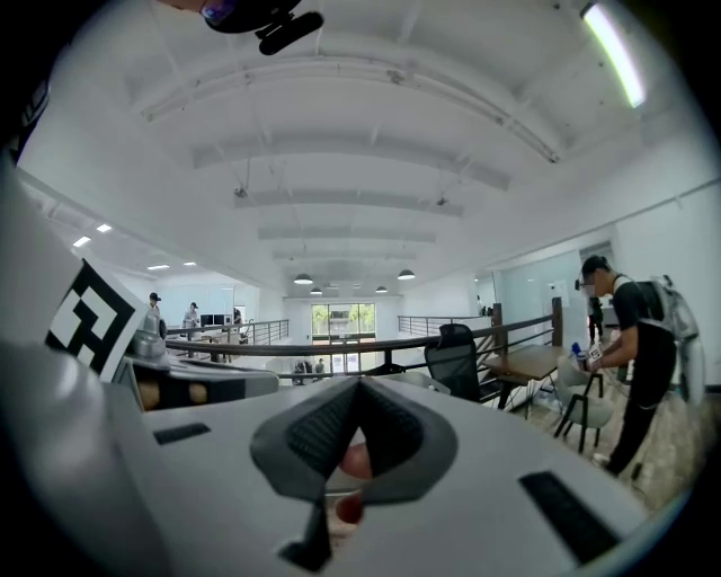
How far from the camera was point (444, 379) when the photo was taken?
3.361 ft

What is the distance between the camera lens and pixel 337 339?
6.658 metres

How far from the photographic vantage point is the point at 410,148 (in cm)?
209.8

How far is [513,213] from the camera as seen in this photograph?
100.45 inches

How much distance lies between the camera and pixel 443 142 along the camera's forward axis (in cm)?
191.4

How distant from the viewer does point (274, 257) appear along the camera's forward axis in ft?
16.896

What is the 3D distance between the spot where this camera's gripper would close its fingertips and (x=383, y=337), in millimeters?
7074

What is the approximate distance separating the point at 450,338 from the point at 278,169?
135.80 inches

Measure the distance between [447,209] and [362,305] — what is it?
4.773 m

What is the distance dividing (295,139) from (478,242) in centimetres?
420.6

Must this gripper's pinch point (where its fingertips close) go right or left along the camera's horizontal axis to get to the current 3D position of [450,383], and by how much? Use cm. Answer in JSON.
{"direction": "right", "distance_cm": 62.6}

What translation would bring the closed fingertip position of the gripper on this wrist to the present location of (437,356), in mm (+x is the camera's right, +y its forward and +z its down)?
(531, 964, 416)

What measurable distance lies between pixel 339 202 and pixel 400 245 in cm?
262.6

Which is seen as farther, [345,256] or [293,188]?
[345,256]

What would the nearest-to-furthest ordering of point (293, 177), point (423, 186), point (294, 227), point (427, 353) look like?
point (427, 353) → point (293, 177) → point (423, 186) → point (294, 227)

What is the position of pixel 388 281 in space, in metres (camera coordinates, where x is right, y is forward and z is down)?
(1.115, 7.167, -0.335)

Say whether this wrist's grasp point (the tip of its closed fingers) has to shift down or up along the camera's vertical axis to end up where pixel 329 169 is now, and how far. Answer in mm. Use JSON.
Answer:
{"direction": "up", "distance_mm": 2150}

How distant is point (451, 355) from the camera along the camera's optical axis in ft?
3.585

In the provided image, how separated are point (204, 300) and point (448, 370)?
21.404 ft

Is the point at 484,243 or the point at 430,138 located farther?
the point at 484,243

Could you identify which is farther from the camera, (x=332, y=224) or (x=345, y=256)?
(x=345, y=256)

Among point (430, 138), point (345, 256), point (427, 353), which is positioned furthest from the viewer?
point (345, 256)

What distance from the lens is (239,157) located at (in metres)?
1.715

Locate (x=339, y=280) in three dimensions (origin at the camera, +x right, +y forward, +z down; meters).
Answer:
(-0.883, 6.626, -0.354)

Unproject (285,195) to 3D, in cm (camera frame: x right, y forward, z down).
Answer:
(-157.0, 304.9, -192.3)

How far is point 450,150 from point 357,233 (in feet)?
10.056

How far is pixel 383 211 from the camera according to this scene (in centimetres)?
382.5
